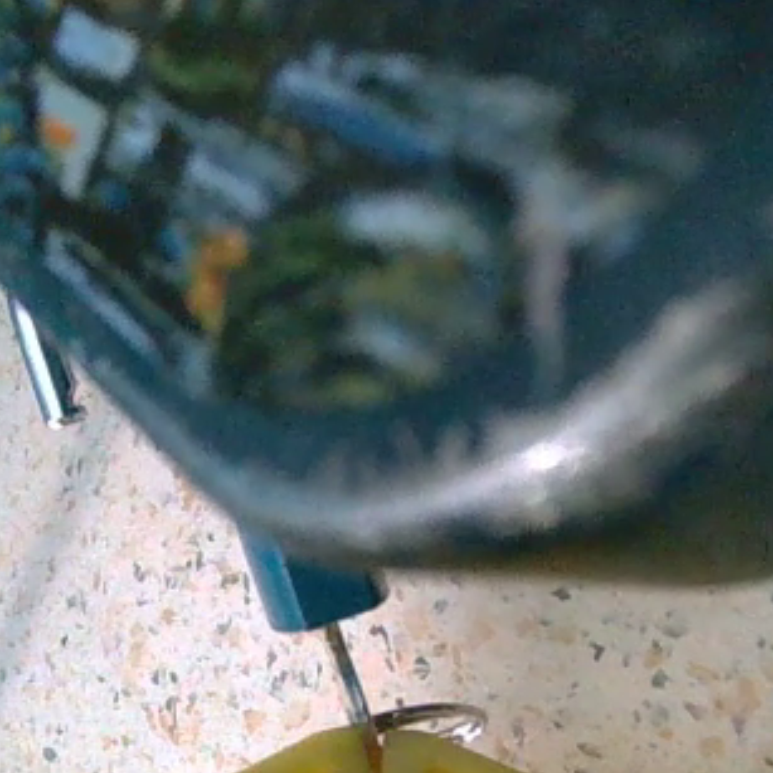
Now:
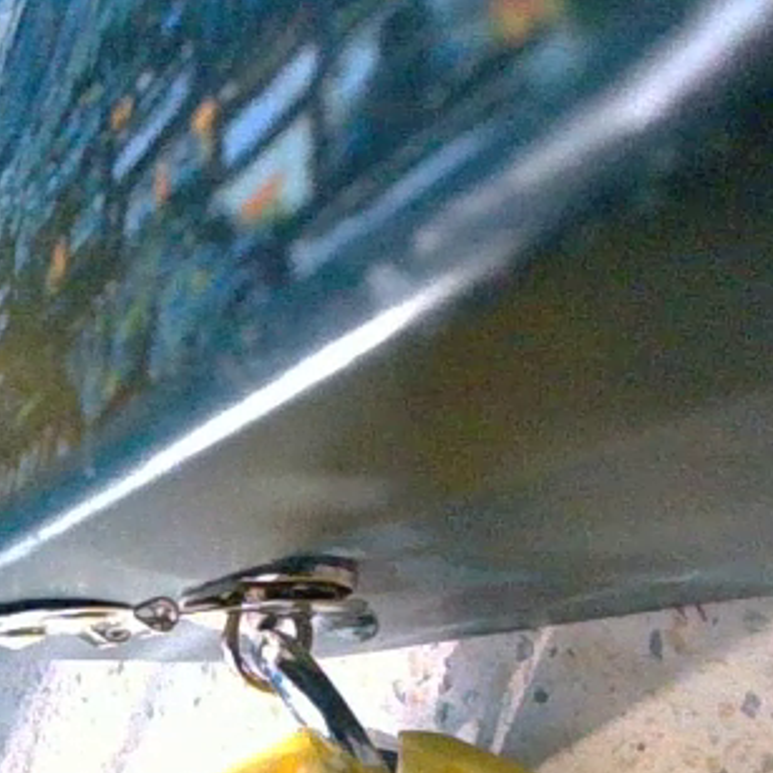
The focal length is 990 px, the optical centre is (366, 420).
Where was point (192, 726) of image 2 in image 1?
[60, 670]
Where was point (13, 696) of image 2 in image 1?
out of view
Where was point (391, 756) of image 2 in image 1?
on the gripper
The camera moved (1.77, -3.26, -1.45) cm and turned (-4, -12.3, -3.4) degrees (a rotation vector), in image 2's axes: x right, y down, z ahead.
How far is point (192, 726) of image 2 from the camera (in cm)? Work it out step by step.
Match in image 1: (60, 670)
Lens distortion: small
Without the rotation = (60, 670) rotated by (4, 12.3, 3.4) degrees = (273, 577)
Shift in y = 577 - 726 = -149 px
Pixels from centre = 577 - 420 = 157 px
Depth = (focal length × move down - pixels from centre × move ahead) / shift = (990 × (-3.26) - 157 × (-1.45)) / (-149) = (-3227.4 - (-227.65)) / (-149) = -2999.75 / (-149) = 20.1 cm
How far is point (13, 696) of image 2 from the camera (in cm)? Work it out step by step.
Match in image 1: out of view, so can't triangulate
Depth ≈ 31.8 cm
